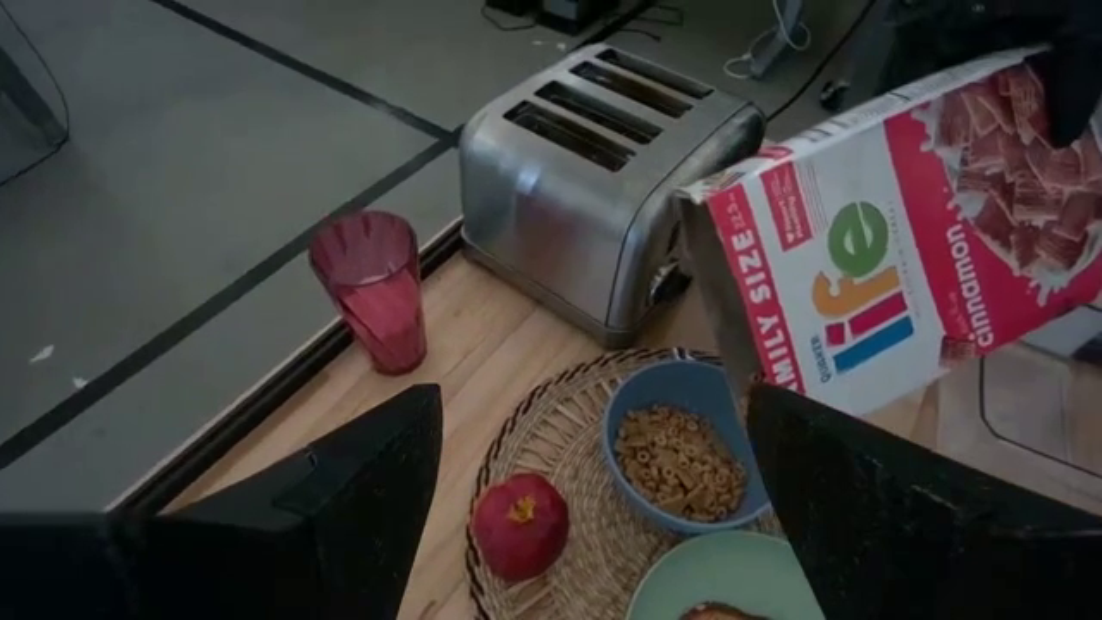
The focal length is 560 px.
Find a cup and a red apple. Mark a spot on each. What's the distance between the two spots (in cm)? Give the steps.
Cup: pixel (365, 266), depth ~ 48.3 cm
Red apple: pixel (522, 517), depth ~ 39.9 cm
Difference across the image ~ 23.4 cm
Depth difference = 48.3 - 39.9 = 8.4 cm
Straight-line distance = sqrt(difference across the image**2 + depth difference**2) = sqrt(23.4**2 + 8.4**2) = 24.9 cm
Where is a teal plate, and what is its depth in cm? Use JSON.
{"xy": [736, 569], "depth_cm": 44.5}
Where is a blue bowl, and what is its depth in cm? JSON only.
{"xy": [682, 384], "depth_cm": 50.1}
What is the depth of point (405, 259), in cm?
48.3
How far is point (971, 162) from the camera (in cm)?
37.6
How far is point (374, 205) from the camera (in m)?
2.061
